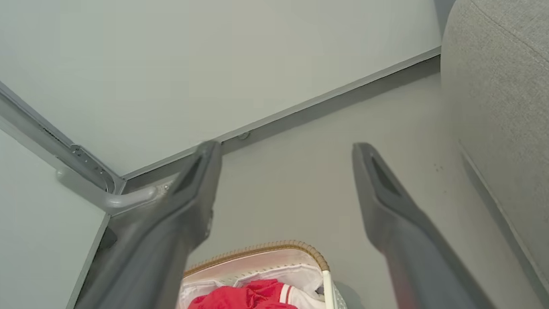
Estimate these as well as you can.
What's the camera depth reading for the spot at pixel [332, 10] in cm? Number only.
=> 64.3
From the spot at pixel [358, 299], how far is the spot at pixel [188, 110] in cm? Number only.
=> 55.8
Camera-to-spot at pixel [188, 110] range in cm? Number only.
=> 81.6
